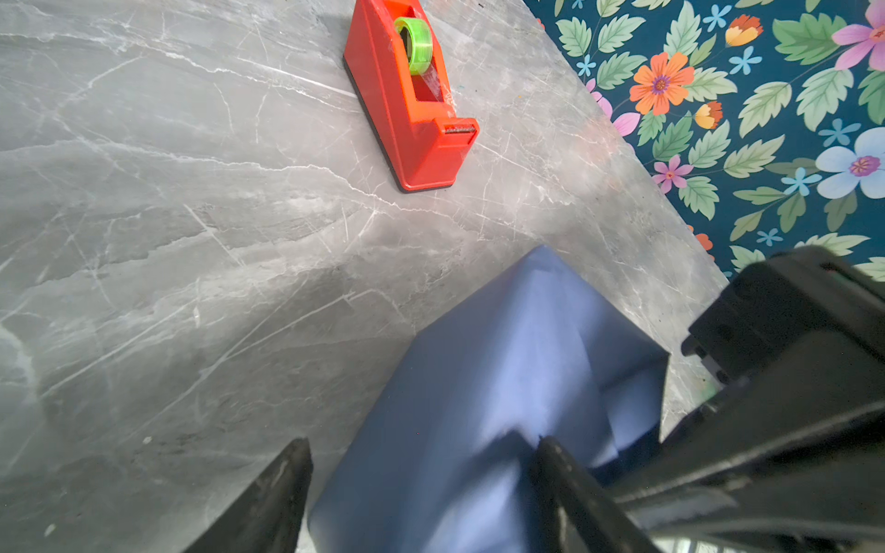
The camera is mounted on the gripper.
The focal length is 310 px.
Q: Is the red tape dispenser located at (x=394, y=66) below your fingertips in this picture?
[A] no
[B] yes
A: A
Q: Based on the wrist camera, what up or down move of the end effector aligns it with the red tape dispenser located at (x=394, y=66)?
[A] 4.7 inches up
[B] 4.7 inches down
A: A
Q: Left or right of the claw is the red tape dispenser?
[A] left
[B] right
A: A
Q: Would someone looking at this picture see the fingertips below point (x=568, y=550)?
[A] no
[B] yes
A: A
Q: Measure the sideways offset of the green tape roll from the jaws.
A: 0.2 inches left
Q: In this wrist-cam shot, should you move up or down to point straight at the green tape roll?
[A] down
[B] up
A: B
